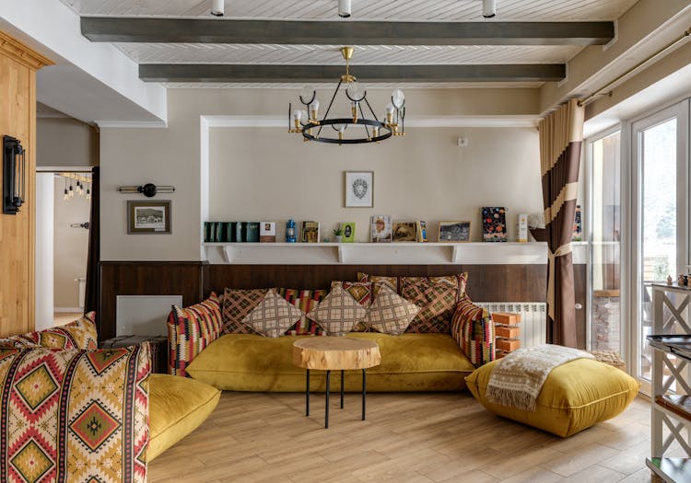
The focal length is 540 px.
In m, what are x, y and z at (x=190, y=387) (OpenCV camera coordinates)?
(-1.02, 0.96, 3.54)

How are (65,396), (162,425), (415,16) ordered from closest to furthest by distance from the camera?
1. (65,396)
2. (162,425)
3. (415,16)

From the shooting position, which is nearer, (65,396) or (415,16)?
(65,396)

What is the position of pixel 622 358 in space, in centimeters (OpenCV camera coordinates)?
(245, 104, 478)

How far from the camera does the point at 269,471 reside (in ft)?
10.1

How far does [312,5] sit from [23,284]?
257 centimetres

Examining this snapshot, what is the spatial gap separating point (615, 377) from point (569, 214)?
5.44 ft

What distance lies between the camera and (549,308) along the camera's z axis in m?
5.08

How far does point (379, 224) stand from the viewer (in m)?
5.64

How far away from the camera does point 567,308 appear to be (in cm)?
489

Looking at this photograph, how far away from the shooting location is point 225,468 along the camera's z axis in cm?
311

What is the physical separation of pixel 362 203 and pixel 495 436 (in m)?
2.80

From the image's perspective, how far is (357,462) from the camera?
320cm

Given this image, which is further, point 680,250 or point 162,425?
point 680,250

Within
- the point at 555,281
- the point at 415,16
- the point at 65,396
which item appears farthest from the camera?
the point at 555,281

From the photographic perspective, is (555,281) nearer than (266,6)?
No

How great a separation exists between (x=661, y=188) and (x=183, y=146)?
4305mm

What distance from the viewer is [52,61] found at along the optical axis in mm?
3547

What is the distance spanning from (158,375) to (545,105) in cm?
418

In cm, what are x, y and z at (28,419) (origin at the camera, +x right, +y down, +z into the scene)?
(-142, 79, 241)

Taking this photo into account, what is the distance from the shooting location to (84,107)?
4812 millimetres

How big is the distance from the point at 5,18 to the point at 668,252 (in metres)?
4.66

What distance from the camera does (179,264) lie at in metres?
5.42
